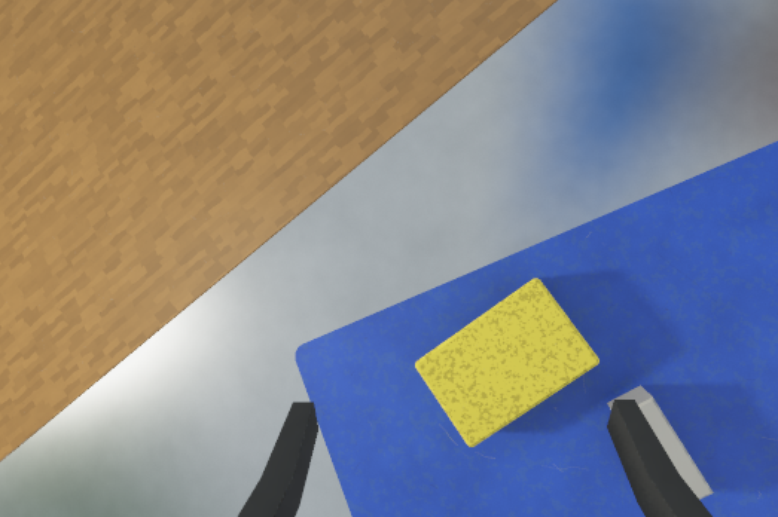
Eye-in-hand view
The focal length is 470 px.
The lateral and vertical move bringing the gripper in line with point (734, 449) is 17.4 cm right and 13.2 cm down.
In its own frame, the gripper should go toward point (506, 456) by 4.1 cm right and 15.9 cm down.
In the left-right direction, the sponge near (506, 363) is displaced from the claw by 3.7 cm right.
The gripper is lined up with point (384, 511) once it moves 4.1 cm left and 20.5 cm down.
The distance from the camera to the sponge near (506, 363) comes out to 28.3 cm.
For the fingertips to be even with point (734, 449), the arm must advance 8.8 cm.
